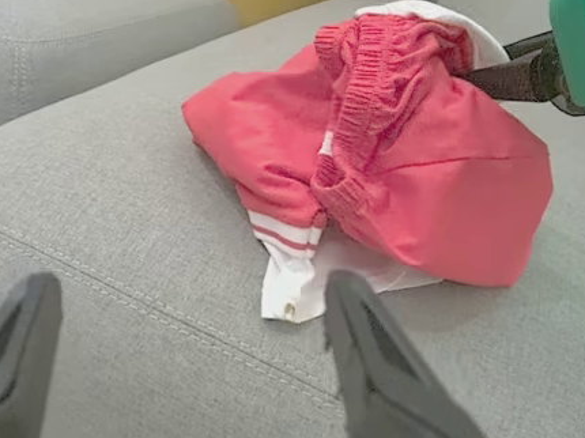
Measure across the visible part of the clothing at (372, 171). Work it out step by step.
True size ≈ 15.7 cm
Endpoints: (250, 221), (512, 116)
Size in pixels = √((512 − 250)² + (221 − 116)²) = 282 px
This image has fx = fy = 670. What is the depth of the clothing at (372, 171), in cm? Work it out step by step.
Distance = focal length × true size / size in pixels = 670 × 15.7 / 282 = 37.3 cm
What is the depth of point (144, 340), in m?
0.378
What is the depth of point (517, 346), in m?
0.380
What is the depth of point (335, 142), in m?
0.373
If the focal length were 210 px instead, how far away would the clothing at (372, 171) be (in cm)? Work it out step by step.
Distance = focal length × true size / size in pixels = 210 × 15.7 / 282 = 11.7 cm
